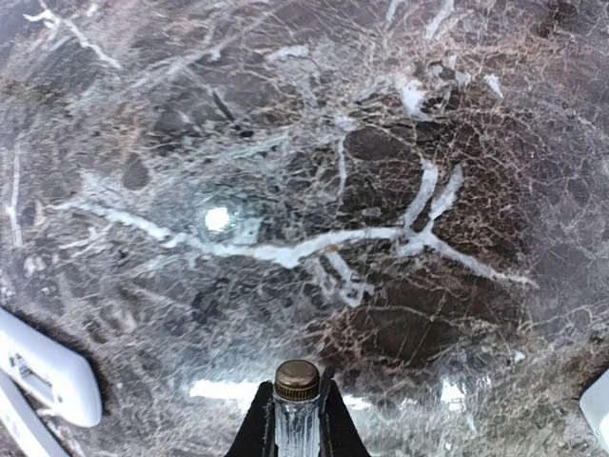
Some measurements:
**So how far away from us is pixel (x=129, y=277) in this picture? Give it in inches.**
Pixel (x=129, y=277) sits about 5.2 inches away.

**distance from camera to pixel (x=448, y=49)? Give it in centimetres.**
About 9.3 centimetres from the camera.

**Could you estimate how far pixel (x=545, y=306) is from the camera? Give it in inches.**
Its depth is about 3.5 inches.

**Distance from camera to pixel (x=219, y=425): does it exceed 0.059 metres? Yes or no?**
Yes.

